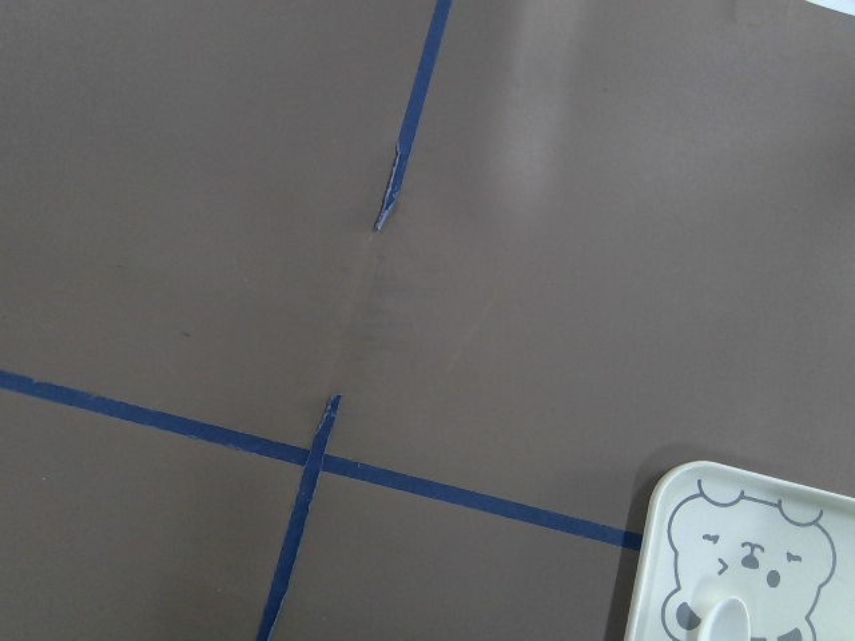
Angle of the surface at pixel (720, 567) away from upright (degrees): 89
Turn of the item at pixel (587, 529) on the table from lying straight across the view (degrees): 15
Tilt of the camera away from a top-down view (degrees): 11
